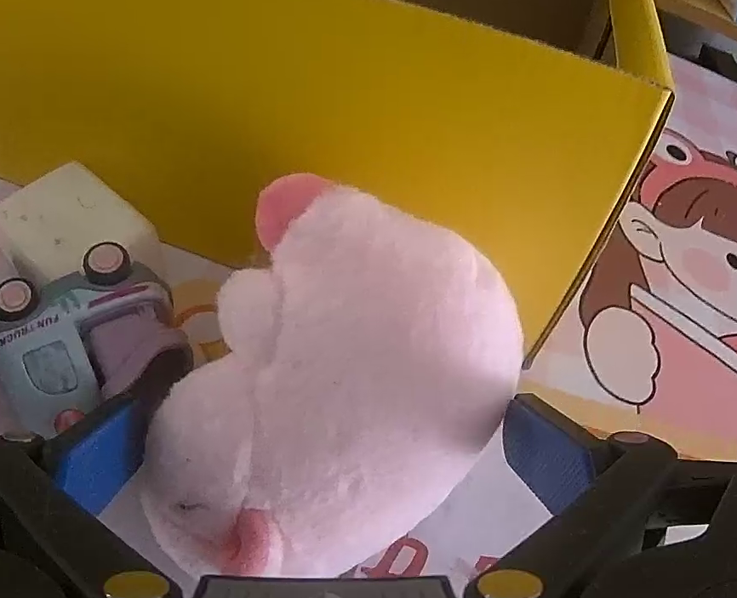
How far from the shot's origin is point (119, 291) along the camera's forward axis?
169 millimetres

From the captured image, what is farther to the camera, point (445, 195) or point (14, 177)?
point (14, 177)

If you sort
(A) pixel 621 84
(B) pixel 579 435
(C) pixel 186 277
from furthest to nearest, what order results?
(C) pixel 186 277, (A) pixel 621 84, (B) pixel 579 435

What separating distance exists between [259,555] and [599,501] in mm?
77

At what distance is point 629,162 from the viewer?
0.477 ft

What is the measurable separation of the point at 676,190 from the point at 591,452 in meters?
0.258

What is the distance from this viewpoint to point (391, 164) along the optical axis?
169 millimetres

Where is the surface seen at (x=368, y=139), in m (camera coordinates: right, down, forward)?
(0.000, -0.042, 0.165)

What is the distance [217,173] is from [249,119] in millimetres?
27

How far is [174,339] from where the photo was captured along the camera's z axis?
172 mm

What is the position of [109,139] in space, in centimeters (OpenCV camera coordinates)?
(-8.7, -5.3, 19.7)

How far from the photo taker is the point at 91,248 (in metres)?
0.172

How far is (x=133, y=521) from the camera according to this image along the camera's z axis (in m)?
0.167

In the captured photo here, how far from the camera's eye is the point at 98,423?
112mm

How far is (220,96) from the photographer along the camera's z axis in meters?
0.169

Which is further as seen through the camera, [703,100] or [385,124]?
[703,100]

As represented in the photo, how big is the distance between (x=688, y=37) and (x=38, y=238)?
2.000 feet

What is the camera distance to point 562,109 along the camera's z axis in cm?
14.1

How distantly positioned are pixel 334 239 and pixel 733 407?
184mm

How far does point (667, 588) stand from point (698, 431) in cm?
18.8

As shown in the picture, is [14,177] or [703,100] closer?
[14,177]

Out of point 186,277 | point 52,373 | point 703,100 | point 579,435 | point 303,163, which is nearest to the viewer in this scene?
point 579,435

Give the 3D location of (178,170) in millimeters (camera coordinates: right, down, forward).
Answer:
(-62, -41, 197)
